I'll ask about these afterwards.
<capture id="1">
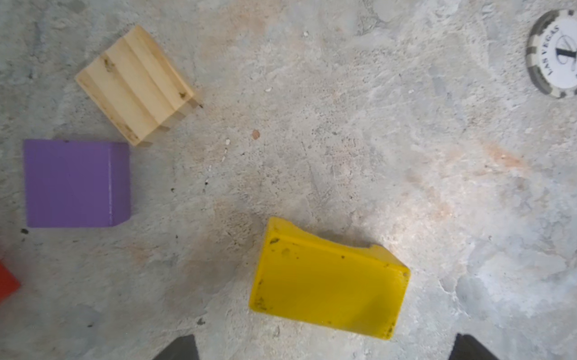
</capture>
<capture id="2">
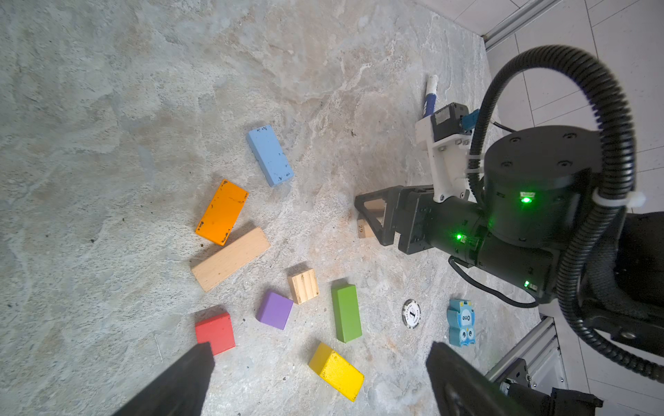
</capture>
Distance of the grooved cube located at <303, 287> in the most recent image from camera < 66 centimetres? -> yes
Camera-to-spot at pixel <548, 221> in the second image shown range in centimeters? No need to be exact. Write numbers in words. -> fifteen centimetres
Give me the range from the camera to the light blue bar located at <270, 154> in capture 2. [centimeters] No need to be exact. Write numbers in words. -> twenty-seven centimetres
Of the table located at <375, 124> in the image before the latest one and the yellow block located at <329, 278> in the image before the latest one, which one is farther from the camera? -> the table
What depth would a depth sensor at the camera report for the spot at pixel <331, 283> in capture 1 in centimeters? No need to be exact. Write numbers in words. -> eleven centimetres
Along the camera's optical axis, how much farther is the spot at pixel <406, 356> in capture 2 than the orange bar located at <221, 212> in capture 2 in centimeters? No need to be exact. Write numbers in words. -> twelve centimetres
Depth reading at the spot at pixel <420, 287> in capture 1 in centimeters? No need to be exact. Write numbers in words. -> fifteen centimetres
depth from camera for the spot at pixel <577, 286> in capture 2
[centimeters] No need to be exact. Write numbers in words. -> sixteen centimetres
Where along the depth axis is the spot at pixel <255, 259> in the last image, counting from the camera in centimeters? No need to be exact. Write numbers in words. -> twenty-six centimetres
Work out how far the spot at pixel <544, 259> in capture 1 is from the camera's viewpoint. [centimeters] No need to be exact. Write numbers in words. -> fifteen centimetres
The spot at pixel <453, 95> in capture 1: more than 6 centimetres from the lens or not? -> yes
